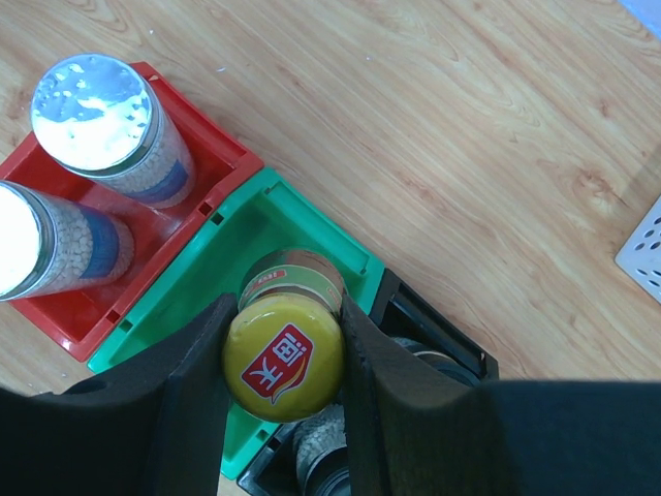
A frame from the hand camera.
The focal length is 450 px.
Who's farther from the camera here, point x=25, y=182 or point x=607, y=266? Answer: point x=607, y=266
Estimate the depth separation of point x=390, y=25 relative to point x=161, y=171. Report lengths in cm. Digits only. Answer: 13.3
Check the photo: how much farther is point x=561, y=186 than point x=278, y=275, in cm? Digits only. Answer: 27.8
How far from the camera would you say point x=467, y=36 is, in cm? Digits only. Answer: 39.8
Judging from the image, how far is point x=390, y=25 from point x=278, y=275, in cm? Digits only. Answer: 33.2
Determine the distance from point x=561, y=186 to point x=607, y=266. Report lengths in cm. Digits only. Answer: 8.4
Please determine how far apart point x=25, y=182 and point x=467, y=36 are. Report lengths in cm. Digits only. Answer: 37.2
